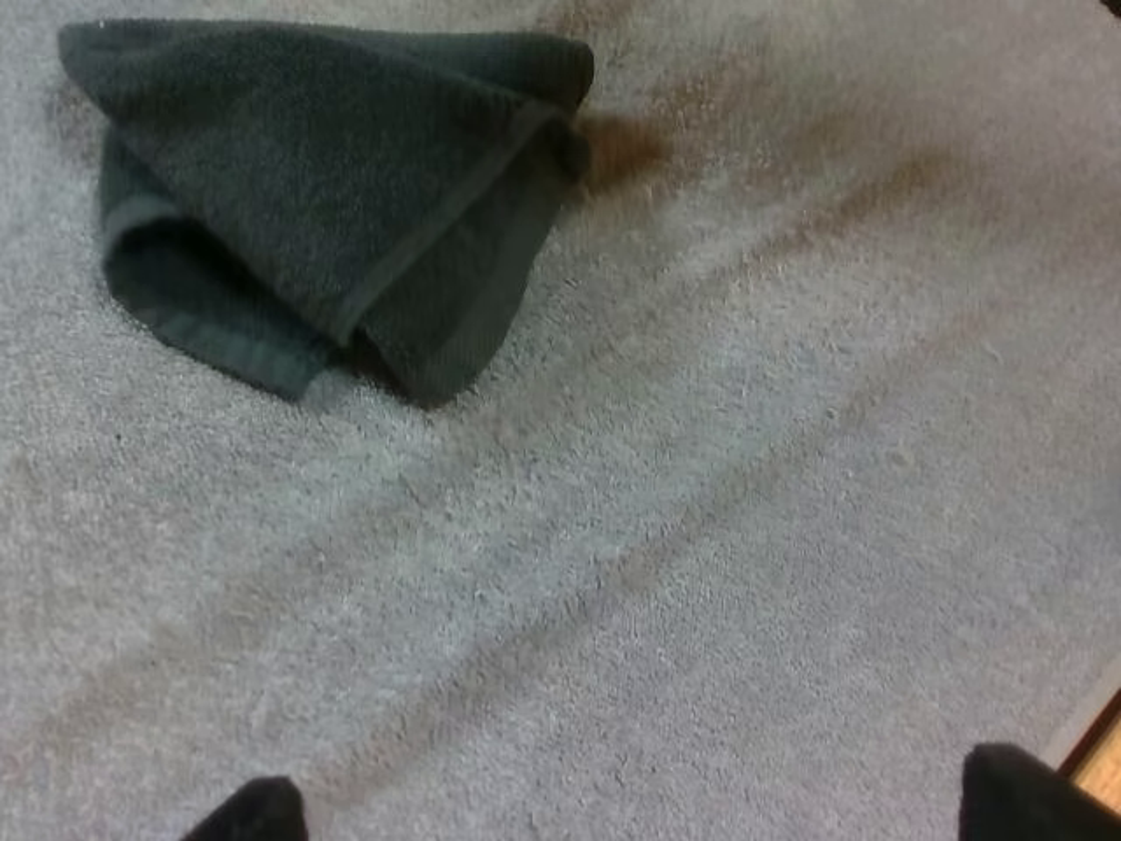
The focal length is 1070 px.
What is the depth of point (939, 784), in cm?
33.3
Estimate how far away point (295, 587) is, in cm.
30.8
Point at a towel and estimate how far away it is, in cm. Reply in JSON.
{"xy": [328, 193], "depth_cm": 34.1}
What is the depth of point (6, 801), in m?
0.266
